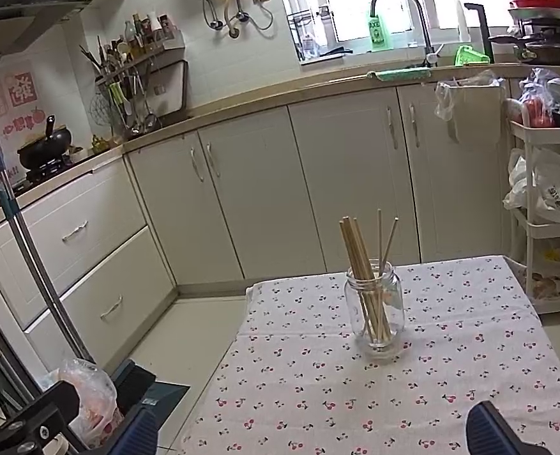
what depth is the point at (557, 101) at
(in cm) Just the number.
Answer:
85.6
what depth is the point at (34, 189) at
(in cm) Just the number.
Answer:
114.1
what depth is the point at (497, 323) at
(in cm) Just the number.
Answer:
52.2
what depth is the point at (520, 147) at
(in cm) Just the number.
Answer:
99.7
